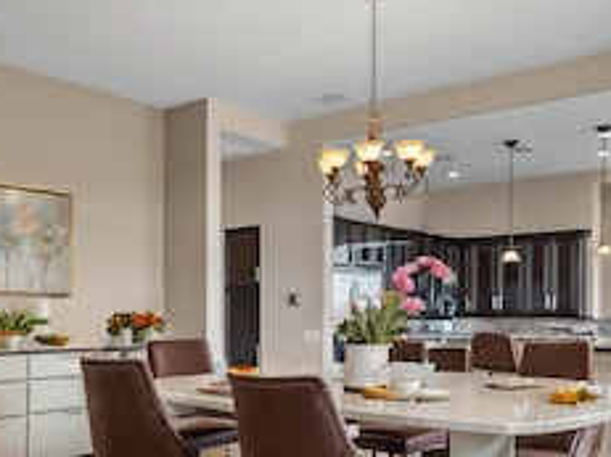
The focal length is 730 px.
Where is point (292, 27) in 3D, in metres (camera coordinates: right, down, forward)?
(-0.13, -1.24, 4.89)

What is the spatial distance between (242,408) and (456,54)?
4010 millimetres

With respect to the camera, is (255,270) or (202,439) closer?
(202,439)

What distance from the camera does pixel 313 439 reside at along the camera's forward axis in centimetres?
197

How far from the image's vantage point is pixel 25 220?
517 cm

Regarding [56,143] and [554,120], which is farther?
[554,120]

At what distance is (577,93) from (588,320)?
167 inches

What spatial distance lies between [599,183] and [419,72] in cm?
440

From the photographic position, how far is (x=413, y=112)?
6446mm

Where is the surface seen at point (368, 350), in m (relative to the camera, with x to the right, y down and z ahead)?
(0.23, 0.50, 2.99)

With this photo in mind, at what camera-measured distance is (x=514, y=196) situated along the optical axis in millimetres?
9865

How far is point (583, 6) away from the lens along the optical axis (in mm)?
4809

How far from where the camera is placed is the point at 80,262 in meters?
5.58

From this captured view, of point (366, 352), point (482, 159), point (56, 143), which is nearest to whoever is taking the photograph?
point (366, 352)

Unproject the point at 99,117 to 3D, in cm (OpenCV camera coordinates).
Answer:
(-172, -89, 594)

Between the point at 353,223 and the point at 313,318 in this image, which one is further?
the point at 353,223

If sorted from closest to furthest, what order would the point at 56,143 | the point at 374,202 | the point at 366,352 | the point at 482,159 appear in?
1. the point at 366,352
2. the point at 374,202
3. the point at 56,143
4. the point at 482,159

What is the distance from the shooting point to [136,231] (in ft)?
20.1

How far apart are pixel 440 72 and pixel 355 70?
637 millimetres

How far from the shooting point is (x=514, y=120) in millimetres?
6725

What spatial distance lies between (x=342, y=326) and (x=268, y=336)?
13.1 feet

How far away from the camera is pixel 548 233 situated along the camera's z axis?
9.54 m

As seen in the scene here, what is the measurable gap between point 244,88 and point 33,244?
83.6 inches
